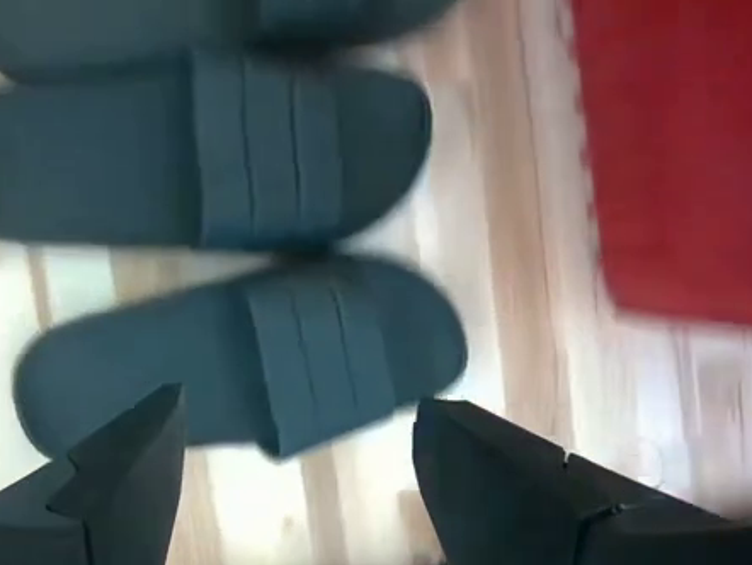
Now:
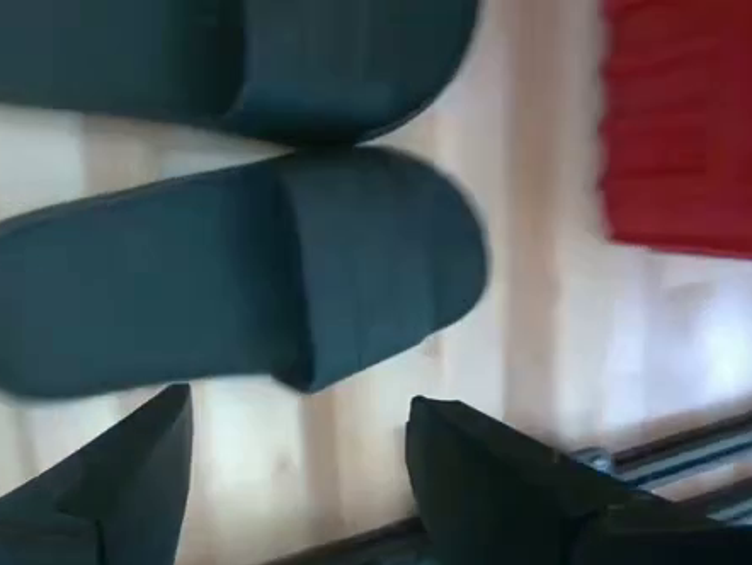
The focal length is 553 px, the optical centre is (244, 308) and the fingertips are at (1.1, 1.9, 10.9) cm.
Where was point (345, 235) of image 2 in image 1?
[299, 327]
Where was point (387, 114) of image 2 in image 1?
[343, 227]
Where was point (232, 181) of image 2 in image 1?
[218, 288]
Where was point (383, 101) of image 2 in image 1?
[336, 217]
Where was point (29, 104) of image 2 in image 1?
[66, 241]
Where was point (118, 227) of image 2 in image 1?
[131, 329]
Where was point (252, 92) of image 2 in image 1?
[212, 227]
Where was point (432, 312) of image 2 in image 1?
[394, 389]
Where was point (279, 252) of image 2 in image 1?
[251, 343]
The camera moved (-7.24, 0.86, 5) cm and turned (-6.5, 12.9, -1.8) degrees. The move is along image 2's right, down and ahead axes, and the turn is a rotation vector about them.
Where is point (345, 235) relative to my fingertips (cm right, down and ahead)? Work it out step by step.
Match in image 1: (299, 327)
Lens distortion: small
With the camera's turn undone = (299, 327) rotated by (6.5, -12.9, 1.8) degrees = (174, 264)
Shift in x = 174 - 345 = -171 px
Pixels from centre = 174 - 244 = -70 px
Depth = (focal length * move right - pixels from centre * move ahead) / shift = (553 * (-7.24) - (-70) * 5) / (-171) = (-4003.72 - (-350)) / (-171) = -3653.72 / (-171) = 21.4 cm
Right of the camera = (x - centre x) * depth / focal length = (345 - 244) * 21.4 / 553 = 3.9 cm
Down from the camera = (y - centre y) * depth / focal length = (235 - 308) * 21.4 / 553 = -2.8 cm
Offset = (right, down, depth) - fingertips = (3.9, -2.8, 21.4) - (1.1, 1.9, 10.9) = (2.8, -4.7, 10.5) cm
Between the fingers? no
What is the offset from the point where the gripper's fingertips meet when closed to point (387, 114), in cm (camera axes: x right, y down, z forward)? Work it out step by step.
Match in image 1: (343, 227)
Lens distortion: small
With the camera's turn undone = (343, 227) rotated by (6.5, -12.9, 1.8) degrees = (222, 164)
Shift in x = 222 - 387 = -165 px
Pixels from centre = 222 - 244 = -22 px
Depth = (focal length * move right - pixels from centre * move ahead) / shift = (553 * (-7.24) - (-22) * 5) / (-165) = (-4003.72 - (-110)) / (-165) = -3893.72 / (-165) = 23.6 cm
Right of the camera = (x - centre x) * depth / focal length = (387 - 244) * 23.6 / 553 = 6.1 cm
Down from the camera = (y - centre y) * depth / focal length = (114 - 308) * 23.6 / 553 = -8.3 cm
Offset = (right, down, depth) - fingertips = (6.1, -8.3, 23.6) - (1.1, 1.9, 10.9) = (5.0, -10.2, 12.7) cm
Between the fingers? no
